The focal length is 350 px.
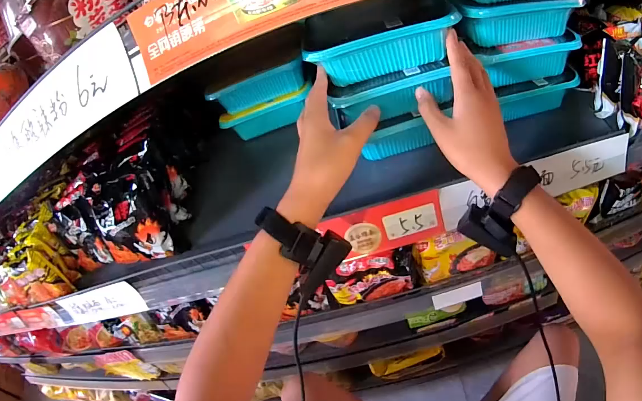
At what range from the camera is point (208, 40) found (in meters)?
0.221

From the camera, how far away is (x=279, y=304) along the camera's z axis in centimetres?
32.5

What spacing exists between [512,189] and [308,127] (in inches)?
8.46

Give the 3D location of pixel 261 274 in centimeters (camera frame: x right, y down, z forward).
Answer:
(-5.4, 6.5, 30.3)

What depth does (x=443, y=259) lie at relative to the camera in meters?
0.531

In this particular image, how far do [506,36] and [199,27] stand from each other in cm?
35.3

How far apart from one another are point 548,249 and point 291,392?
63.8cm

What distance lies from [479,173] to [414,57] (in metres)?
0.153

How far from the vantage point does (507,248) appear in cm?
33.4

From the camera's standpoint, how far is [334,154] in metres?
0.330

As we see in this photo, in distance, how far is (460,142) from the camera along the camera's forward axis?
32.5 cm

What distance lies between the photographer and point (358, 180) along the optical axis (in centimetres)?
48.0

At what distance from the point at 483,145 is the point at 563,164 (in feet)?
0.522

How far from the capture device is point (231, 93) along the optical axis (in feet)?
1.794

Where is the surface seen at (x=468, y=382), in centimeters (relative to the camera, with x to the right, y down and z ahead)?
(47.9, 61.9, 97.4)

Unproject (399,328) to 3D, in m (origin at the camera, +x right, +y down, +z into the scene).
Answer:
(0.180, 0.306, 0.772)

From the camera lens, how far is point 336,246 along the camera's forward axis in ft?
1.164

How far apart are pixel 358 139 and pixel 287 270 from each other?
0.145 m
